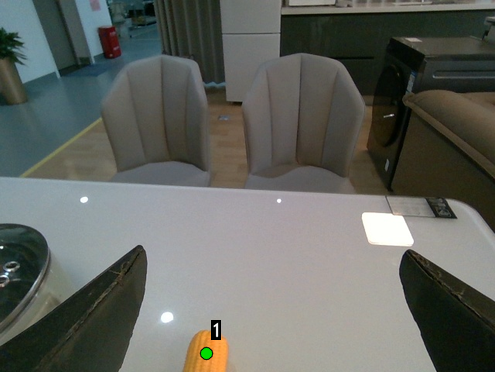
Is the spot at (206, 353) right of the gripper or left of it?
Left!
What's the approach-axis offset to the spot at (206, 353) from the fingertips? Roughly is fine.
Still 14 centimeters.
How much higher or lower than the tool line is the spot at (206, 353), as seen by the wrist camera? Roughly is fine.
Approximately 28 centimeters down.
